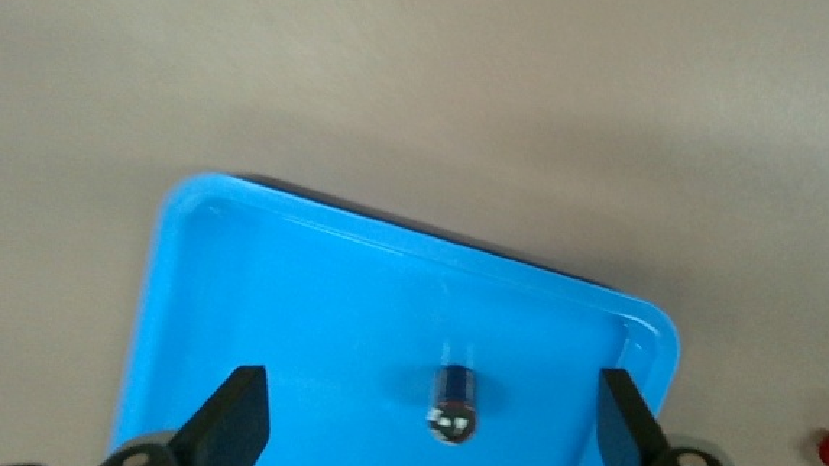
How far does the blue tray at pixel [290, 298] lie from the point of view of this shot? Round it.
Approximately 38 centimeters.

To grasp the capacitor at pixel [452, 403], what opening width is needed? Round it.
Approximately 3 centimeters.

Depth of the capacitor at pixel [452, 403] from the viewer? Round it.
Approximately 34 centimeters.

Estimate, in the real 3D scene, the distance from the blue tray at pixel [290, 298] to the capacitor at pixel [452, 403]. Round it.
Approximately 13 centimeters.

